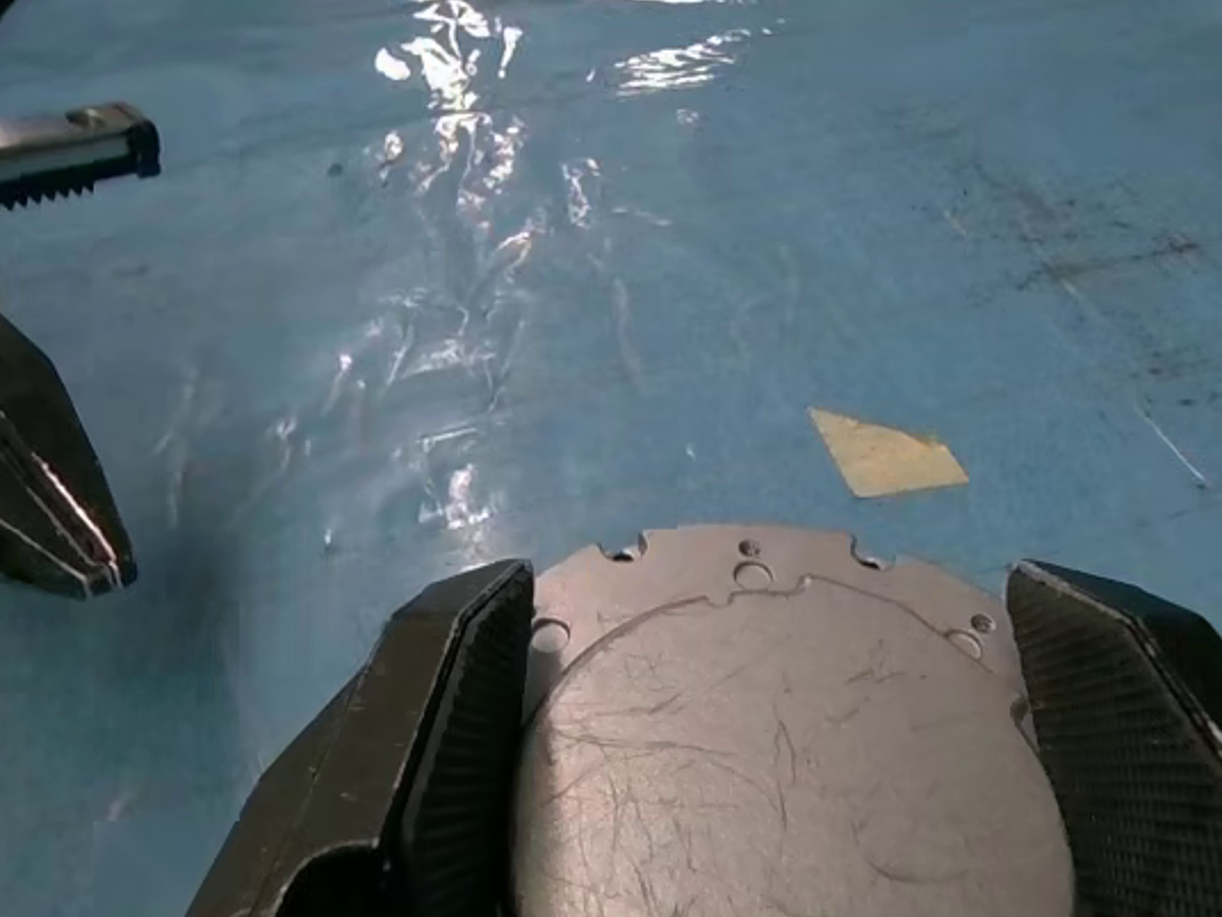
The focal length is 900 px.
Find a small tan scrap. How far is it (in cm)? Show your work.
Pixel: (890, 452)
Opposite edges: (828, 449), (965, 485)
Size in pixels = √((965 - 828)² + (485 - 449)²) = 142 px
Real size ≈ 2.9 cm
Depth = focal length × real size / size in pixels = 900 × 2.9 / 142 = 18.4 cm
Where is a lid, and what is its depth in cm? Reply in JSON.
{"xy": [792, 824], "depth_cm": 8.2}
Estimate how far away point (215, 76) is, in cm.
37.4
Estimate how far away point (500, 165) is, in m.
0.297
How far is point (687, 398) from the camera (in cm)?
21.0
